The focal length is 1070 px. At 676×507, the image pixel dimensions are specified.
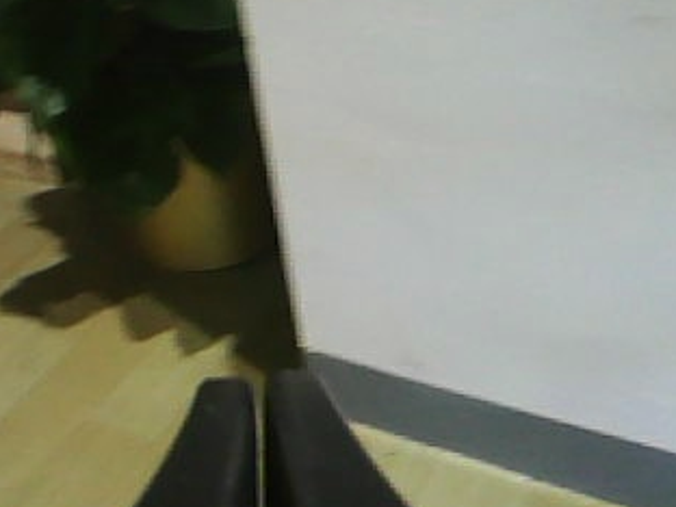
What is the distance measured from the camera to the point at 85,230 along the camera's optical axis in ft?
6.597

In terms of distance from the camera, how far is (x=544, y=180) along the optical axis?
3.655 feet

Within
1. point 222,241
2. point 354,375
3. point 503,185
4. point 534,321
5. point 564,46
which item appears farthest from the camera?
point 222,241

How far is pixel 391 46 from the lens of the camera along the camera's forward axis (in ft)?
3.639

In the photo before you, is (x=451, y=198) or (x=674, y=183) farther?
(x=451, y=198)

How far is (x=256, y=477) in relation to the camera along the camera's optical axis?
3.85 inches

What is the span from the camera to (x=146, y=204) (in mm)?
1612

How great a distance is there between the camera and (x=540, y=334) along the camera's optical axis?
1228 millimetres

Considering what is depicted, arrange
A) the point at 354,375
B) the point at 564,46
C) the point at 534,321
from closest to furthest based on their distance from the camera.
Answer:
1. the point at 564,46
2. the point at 534,321
3. the point at 354,375

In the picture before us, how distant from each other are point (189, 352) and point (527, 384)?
1.958 ft

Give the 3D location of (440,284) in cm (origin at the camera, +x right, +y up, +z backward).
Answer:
(11.8, -3.6, -125.8)

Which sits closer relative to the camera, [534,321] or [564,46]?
[564,46]

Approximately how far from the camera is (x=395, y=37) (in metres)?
1.100

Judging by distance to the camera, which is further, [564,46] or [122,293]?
[122,293]

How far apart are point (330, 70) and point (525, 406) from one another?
46.7 centimetres

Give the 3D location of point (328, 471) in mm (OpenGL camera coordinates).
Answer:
(-1, -19, -96)

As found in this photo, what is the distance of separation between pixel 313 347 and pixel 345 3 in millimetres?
513

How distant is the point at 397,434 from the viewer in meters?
1.505

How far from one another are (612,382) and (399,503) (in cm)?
117.2

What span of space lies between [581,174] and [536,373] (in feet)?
0.907

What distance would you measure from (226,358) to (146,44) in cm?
49.2

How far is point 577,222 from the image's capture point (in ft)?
3.691

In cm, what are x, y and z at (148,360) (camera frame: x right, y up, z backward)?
(-29.4, -16.7, -167.4)
